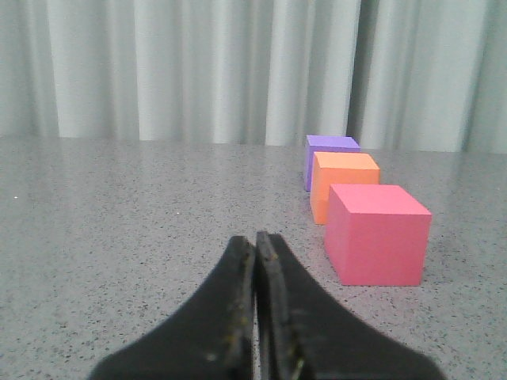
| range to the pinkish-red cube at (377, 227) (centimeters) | 28.2 |
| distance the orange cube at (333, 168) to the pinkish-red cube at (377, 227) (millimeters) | 106 |
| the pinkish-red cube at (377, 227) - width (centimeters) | 8.4 |
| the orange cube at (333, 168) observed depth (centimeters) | 37.8 |
